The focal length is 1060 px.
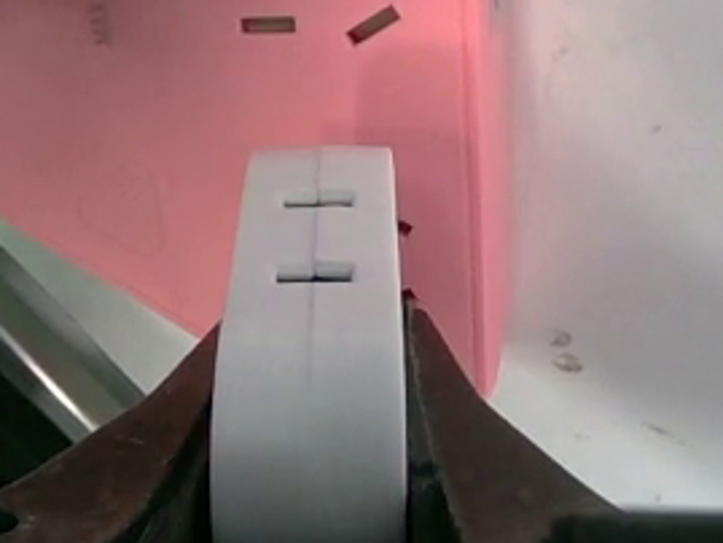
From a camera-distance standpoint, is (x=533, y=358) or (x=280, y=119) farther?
(x=533, y=358)

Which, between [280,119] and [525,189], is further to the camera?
[525,189]

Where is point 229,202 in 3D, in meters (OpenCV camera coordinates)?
(-0.019, -0.010, 0.152)

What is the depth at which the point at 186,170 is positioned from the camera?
0.150 metres

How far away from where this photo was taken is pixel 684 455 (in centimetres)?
18.7

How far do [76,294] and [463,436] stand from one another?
146 millimetres

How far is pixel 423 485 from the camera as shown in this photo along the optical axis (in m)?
0.091

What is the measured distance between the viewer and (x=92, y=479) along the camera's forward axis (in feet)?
0.287

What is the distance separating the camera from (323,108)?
14.1 cm

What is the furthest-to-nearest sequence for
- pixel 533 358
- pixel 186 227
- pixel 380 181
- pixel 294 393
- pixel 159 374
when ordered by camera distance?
1. pixel 159 374
2. pixel 533 358
3. pixel 186 227
4. pixel 380 181
5. pixel 294 393

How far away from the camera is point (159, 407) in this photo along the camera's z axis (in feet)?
0.347

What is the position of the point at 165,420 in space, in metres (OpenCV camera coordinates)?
(-0.019, 0.014, 0.102)

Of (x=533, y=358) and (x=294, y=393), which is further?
(x=533, y=358)

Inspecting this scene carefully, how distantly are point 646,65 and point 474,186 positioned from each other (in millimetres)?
36

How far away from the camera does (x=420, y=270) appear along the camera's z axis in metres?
0.153

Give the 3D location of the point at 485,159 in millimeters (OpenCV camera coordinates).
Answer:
(17, -15, 145)

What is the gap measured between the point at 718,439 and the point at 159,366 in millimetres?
113

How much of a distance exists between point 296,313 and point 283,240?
0.012m

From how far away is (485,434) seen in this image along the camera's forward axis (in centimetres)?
9.8

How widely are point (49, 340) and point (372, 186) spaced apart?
131 mm

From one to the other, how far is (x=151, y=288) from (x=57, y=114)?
30mm

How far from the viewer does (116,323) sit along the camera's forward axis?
22.5 centimetres

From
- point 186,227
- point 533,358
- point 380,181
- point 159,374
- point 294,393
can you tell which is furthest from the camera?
point 159,374
